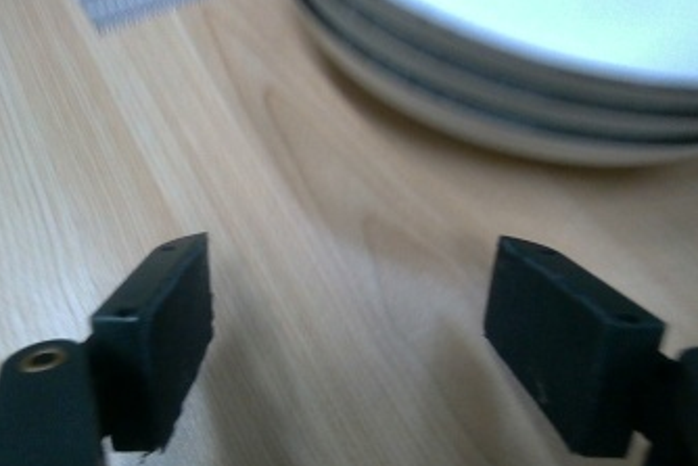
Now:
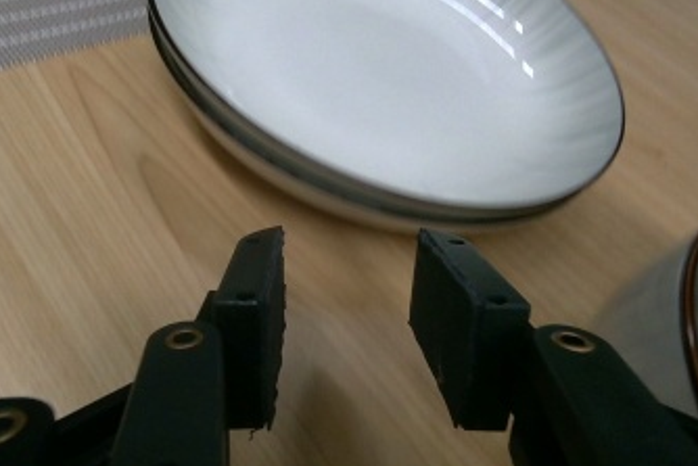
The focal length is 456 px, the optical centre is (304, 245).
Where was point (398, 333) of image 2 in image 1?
hidden
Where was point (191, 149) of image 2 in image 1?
[316, 79]
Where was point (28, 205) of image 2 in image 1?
[163, 135]
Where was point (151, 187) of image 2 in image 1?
[275, 117]
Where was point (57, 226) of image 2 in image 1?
[188, 154]
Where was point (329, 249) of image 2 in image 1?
[461, 183]
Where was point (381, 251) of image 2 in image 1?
[524, 187]
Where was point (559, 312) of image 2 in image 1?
out of view
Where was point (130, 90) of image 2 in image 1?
[259, 25]
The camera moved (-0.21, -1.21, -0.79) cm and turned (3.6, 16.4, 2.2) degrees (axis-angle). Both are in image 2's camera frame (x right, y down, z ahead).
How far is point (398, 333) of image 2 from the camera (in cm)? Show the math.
Match in image 1: hidden, so can't triangulate
Depth: about 14.1 cm
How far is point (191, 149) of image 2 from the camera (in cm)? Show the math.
Match in image 1: (316, 79)
Lens distortion: small
Corrected for the turn = (316, 79) rotated by (-3.6, -16.4, -2.2) degrees = (178, 108)
Disparity in y = 108 - 149 = -41 px
Pixels from centre = 108 - 245 = -137 px
Depth = (focal length * move down - pixels from centre * move ahead) / disparity = (456 * (-1.21) - (-137) * (-0.79)) / (-41) = (-551.76 - 108.23) / (-41) = -659.99 / (-41) = 16.1 cm
